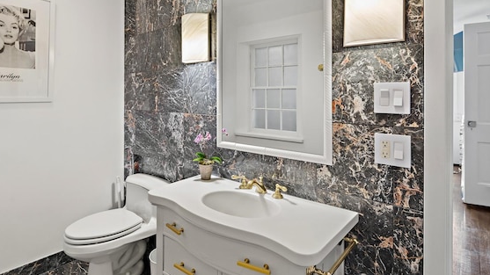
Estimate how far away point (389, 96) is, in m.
1.328
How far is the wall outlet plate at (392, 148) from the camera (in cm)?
133.4
